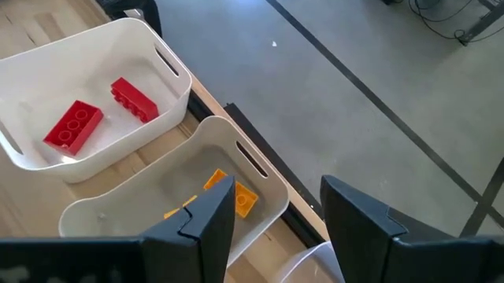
Input: How distant is the red block seen at (67, 137) from the gripper fingertips (metres)?
Output: 0.320 meters from the fingertips.
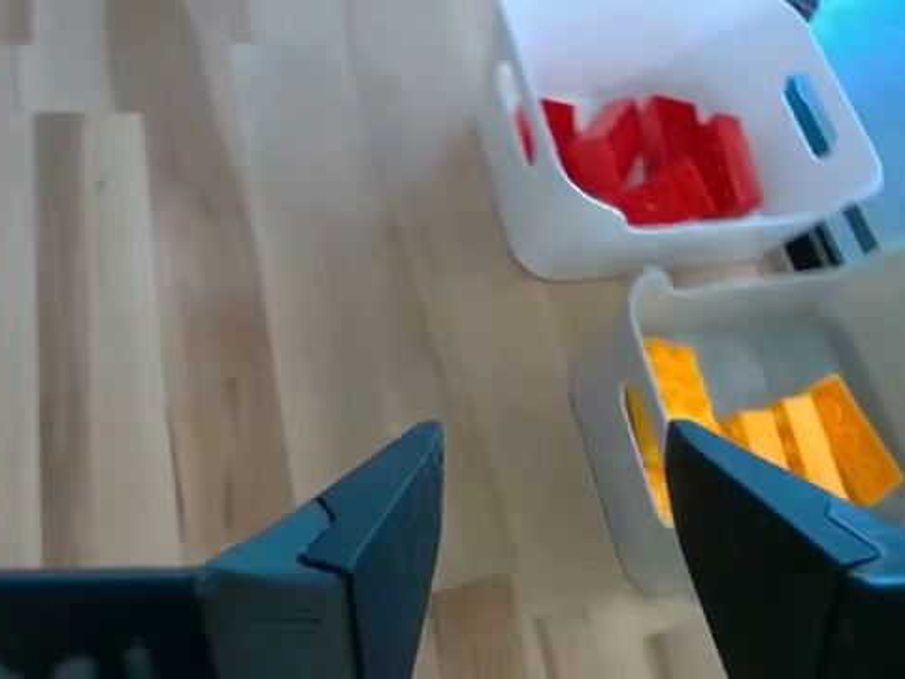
Input: How distant is the red block seen at (608, 148) from the gripper fingertips (metres)?
Output: 0.275 meters from the fingertips.
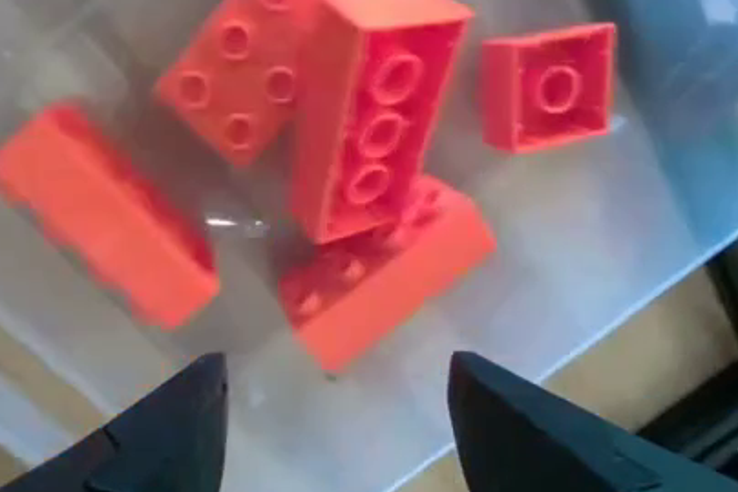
Input: How distant is the red block seen at (547, 70) from the gripper fingertips (metres)?
Output: 0.118 meters from the fingertips.
